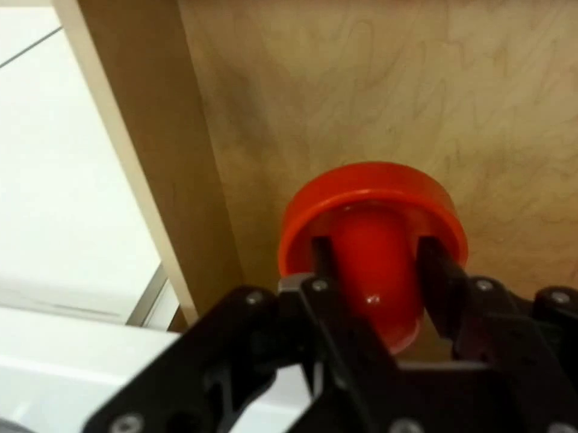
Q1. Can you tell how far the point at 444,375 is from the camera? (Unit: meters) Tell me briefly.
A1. The camera sees the point at 444,375 at a depth of 0.093 m.

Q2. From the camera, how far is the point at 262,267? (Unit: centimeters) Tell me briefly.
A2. The camera is separated from the point at 262,267 by 42.3 cm.

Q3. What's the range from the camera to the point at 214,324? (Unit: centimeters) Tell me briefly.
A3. Relative to the camera, the point at 214,324 sits at a depth of 10.8 cm.

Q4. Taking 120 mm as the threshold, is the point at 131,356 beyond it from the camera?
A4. Yes.

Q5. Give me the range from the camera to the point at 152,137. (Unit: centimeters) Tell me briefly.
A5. From the viewpoint of this photo, the point at 152,137 is 25.1 cm away.

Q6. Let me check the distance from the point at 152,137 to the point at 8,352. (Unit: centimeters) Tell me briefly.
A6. The point at 152,137 and the point at 8,352 sit about 17.6 cm from each other.

